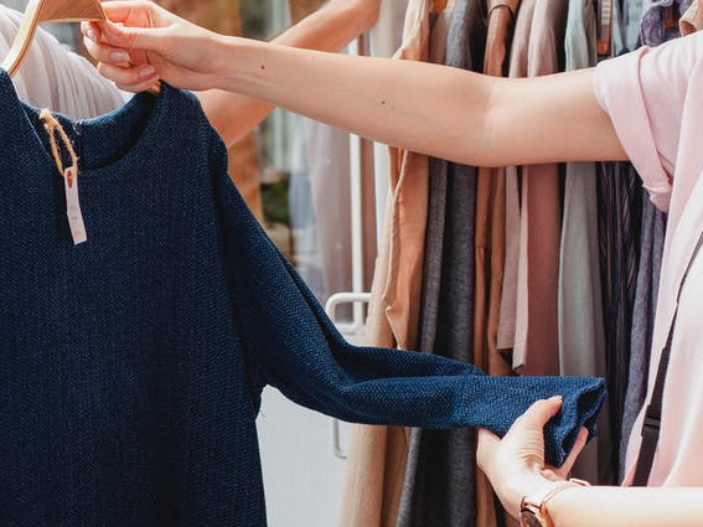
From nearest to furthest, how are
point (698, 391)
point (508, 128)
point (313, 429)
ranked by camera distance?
point (698, 391)
point (508, 128)
point (313, 429)

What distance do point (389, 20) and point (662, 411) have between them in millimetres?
735

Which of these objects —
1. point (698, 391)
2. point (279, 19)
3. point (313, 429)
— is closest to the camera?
point (698, 391)

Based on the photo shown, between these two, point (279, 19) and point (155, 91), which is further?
point (279, 19)

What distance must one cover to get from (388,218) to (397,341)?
0.53 ft

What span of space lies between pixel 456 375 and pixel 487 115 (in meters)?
0.31

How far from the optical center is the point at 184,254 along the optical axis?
153 centimetres

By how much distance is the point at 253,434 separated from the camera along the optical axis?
159 cm

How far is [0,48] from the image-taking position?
1616mm

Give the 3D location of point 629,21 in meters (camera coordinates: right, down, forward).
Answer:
(0.52, -0.46, 2.61)

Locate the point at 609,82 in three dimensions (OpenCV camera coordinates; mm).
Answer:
(290, -206, 1565)

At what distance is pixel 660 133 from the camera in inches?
61.0

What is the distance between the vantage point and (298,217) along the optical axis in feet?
9.74

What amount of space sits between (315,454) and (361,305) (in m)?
0.37

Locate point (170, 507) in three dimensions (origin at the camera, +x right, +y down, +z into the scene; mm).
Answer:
(-210, 284, 1565)

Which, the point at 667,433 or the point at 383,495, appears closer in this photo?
the point at 667,433

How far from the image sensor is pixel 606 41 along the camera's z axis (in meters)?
1.71

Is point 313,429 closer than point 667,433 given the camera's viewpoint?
No

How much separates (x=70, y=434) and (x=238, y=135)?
1.90 ft

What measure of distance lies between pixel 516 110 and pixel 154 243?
1.52ft

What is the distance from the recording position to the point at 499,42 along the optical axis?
67.3 inches

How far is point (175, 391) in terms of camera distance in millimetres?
1547

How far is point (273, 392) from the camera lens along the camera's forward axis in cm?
260
